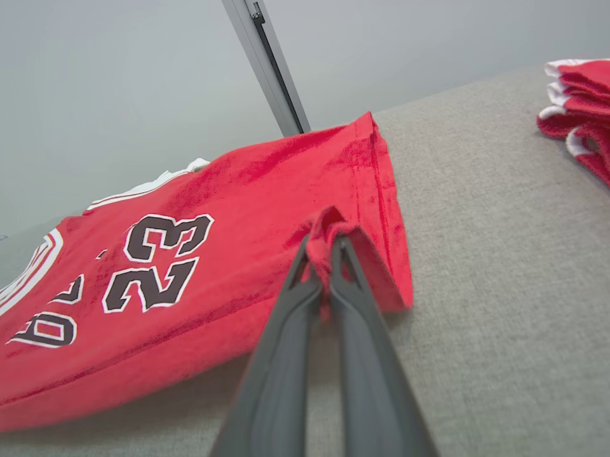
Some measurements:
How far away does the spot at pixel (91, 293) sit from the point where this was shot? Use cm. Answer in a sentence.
The z-distance from the camera to the spot at pixel (91, 293) is 26.1 centimeters.
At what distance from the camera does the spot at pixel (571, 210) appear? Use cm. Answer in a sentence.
The estimated depth of the spot at pixel (571, 210) from the camera is 16.5 centimeters.
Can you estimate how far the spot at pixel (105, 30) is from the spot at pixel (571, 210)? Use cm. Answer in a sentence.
The real-world distance between the spot at pixel (571, 210) and the spot at pixel (105, 30) is approximately 78.1 centimeters.
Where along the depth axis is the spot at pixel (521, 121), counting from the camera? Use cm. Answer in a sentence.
In this image, the depth of the spot at pixel (521, 121) is roughly 24.6 centimeters.
